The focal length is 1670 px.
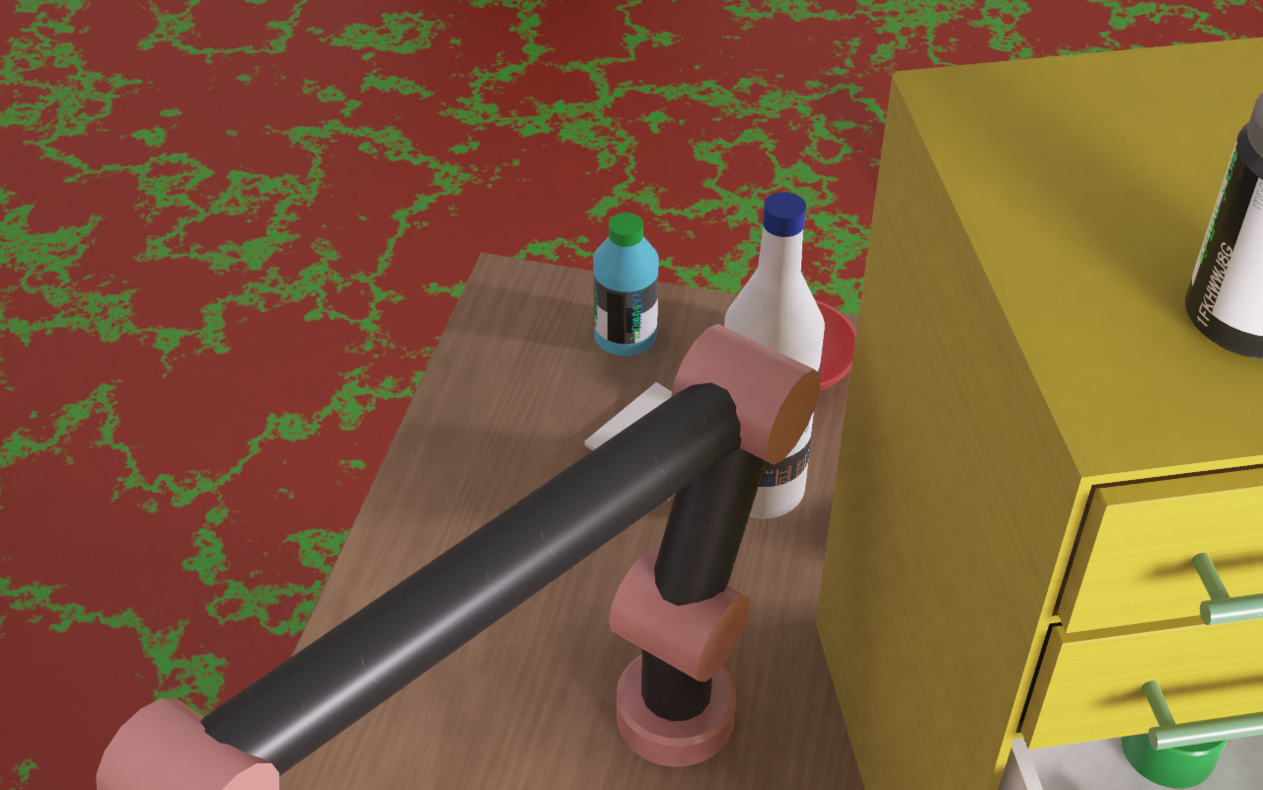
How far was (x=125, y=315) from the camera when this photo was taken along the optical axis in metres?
2.719

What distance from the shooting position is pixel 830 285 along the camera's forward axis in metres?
2.778

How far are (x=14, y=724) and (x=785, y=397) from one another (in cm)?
151.6

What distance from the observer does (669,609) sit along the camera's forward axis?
3.664 feet

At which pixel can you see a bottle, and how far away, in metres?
(626,288), 1.451 metres

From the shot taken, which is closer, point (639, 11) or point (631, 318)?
point (631, 318)

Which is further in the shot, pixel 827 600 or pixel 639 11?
pixel 639 11

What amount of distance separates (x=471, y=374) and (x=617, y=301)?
5.85 inches

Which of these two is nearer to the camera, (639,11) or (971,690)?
(971,690)

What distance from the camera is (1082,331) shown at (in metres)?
0.790

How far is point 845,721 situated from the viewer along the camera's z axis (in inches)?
48.72

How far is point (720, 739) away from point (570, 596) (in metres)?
0.183

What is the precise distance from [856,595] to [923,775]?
15.6 centimetres

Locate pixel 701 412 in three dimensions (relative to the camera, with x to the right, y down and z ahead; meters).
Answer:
(0.043, 0.011, 1.036)

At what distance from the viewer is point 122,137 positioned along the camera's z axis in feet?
10.009

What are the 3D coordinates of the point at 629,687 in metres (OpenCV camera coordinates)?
(-0.002, 0.214, 1.217)

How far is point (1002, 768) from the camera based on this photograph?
0.895 m

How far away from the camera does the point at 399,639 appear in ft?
3.103
